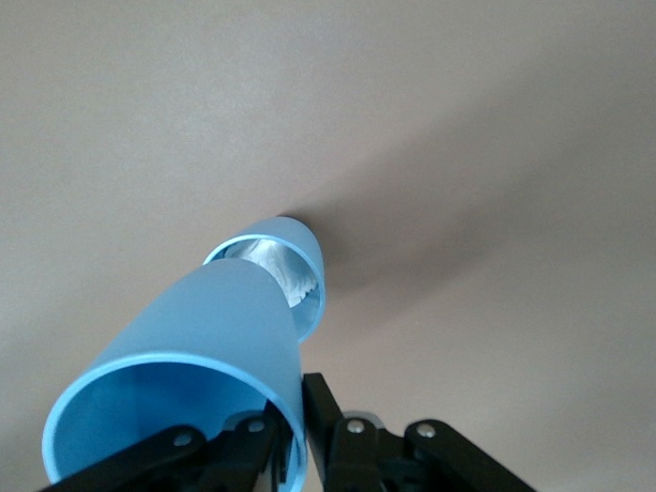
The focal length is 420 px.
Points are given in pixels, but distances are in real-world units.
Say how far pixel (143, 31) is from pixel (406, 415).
400 mm
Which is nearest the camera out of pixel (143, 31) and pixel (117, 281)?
pixel (143, 31)
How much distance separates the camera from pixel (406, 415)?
397 mm
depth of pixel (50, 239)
363 mm
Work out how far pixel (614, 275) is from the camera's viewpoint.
349 mm
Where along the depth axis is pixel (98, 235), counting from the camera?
360 mm
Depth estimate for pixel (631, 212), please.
333 mm
